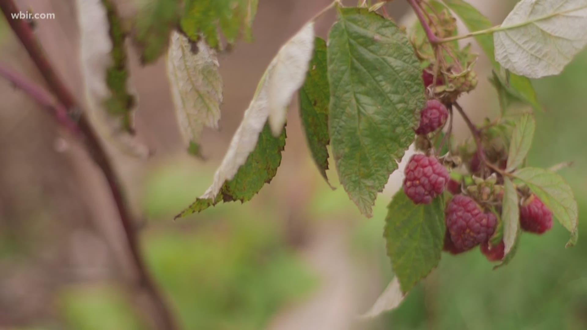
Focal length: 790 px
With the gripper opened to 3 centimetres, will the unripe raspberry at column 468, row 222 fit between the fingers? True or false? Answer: true
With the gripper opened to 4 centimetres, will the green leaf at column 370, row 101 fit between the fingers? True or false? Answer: true
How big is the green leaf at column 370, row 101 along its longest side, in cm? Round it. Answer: about 6 centimetres
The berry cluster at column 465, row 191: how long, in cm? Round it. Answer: about 7 centimetres
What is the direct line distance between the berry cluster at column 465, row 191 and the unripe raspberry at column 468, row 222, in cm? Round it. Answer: about 2 centimetres
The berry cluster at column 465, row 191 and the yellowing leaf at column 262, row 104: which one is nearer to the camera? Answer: the yellowing leaf
